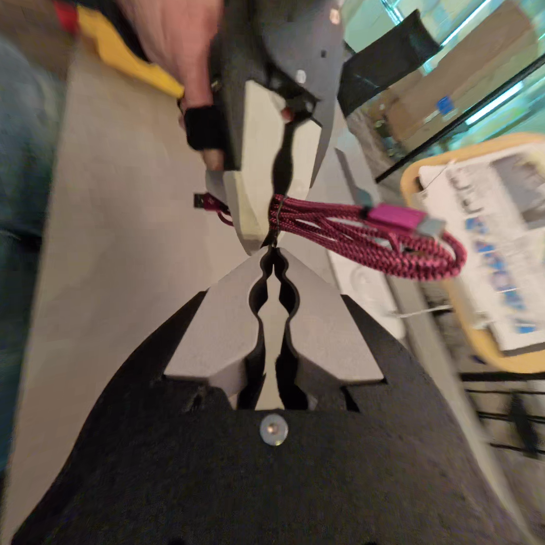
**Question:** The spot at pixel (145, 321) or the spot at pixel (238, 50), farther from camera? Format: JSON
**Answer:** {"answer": "spot at pixel (145, 321)"}

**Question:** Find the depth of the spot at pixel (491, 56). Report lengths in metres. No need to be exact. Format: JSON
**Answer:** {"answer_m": 2.53}

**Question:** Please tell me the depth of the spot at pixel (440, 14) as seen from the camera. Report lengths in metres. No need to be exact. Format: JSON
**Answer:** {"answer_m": 4.06}

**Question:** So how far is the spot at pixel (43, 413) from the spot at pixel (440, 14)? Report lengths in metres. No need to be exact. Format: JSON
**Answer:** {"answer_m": 6.86}

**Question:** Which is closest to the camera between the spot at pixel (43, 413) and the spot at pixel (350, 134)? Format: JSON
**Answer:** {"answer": "spot at pixel (43, 413)"}

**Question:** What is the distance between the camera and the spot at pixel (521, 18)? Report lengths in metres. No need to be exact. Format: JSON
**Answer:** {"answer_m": 2.36}

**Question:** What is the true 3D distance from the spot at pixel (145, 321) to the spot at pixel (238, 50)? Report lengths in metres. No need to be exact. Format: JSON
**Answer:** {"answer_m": 0.23}

